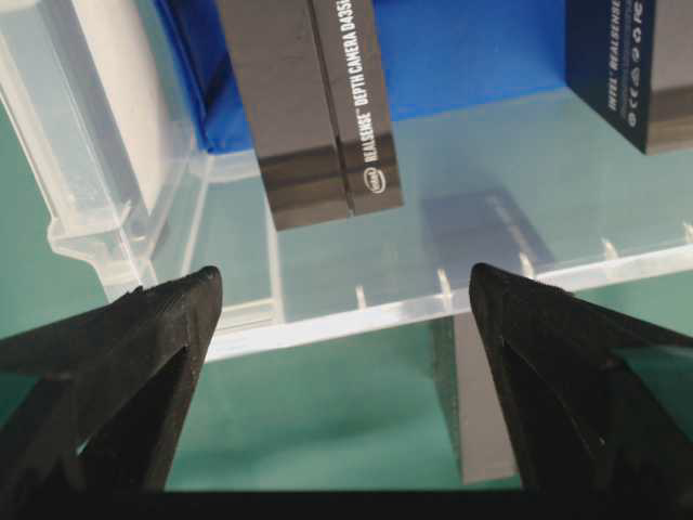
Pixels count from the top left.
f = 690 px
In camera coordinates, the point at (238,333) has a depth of 24.5 centimeters.
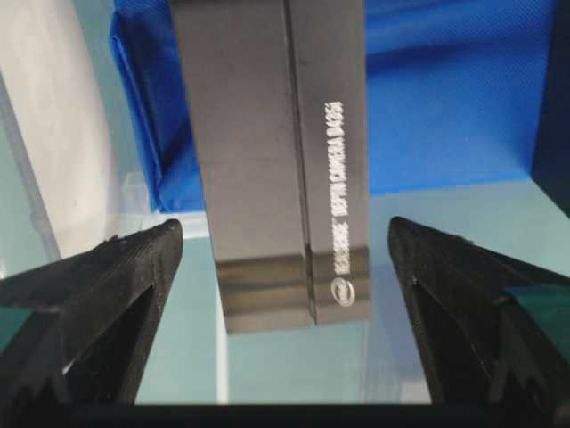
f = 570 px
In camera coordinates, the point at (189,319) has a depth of 34.0 centimeters.
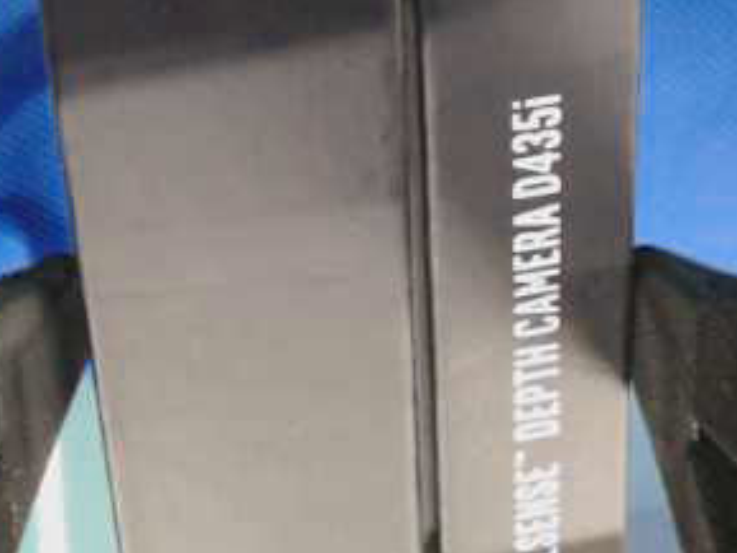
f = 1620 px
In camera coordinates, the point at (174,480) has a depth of 15.7 centimeters.
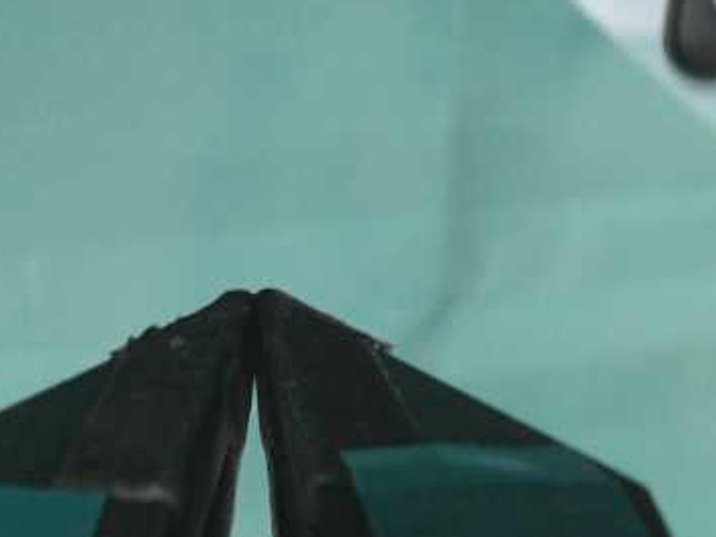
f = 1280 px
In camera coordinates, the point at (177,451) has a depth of 10.4 centimeters.
